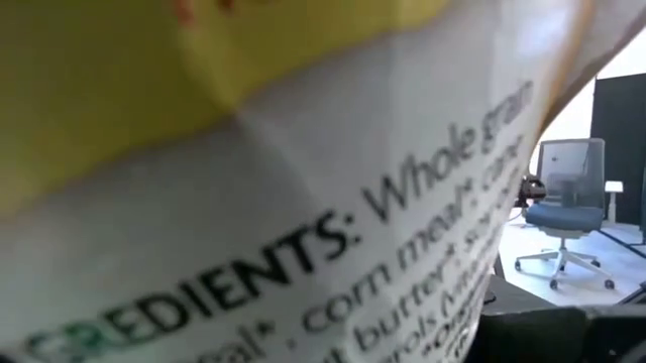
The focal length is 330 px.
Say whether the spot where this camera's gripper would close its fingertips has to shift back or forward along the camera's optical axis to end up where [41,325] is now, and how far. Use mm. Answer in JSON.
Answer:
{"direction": "back", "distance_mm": 74}

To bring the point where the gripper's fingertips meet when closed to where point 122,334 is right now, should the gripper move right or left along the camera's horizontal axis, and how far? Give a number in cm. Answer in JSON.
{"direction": "left", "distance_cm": 3.3}

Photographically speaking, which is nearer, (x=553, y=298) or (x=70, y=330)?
(x=70, y=330)

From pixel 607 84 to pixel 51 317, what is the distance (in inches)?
166.90

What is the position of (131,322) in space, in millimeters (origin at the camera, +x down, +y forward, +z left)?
(15, 36, 21)

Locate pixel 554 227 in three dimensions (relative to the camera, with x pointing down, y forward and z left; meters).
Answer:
(0.374, 2.850, -2.009)

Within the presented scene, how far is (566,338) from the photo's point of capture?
38 millimetres

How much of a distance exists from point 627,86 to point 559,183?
1.068m

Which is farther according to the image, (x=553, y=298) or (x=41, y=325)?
(x=553, y=298)

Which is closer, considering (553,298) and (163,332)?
(163,332)

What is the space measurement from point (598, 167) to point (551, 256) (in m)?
0.882

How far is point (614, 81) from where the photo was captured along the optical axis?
3.067 metres

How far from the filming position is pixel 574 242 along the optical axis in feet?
10.493

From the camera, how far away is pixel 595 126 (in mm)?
3142

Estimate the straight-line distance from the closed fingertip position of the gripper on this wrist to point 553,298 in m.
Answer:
3.012

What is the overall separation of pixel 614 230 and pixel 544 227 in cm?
104.8

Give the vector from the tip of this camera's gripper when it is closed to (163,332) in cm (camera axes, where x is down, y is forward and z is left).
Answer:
(-0.3, -7.4, 2.8)

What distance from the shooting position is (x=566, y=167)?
9.717ft

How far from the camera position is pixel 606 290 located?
2431 mm

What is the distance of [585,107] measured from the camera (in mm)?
3350

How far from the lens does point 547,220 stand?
2865mm

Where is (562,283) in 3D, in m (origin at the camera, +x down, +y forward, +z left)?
(0.808, 2.641, -1.930)

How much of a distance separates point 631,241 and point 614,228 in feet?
0.915

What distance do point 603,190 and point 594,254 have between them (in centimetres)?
61.1

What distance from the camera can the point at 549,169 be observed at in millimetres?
3035
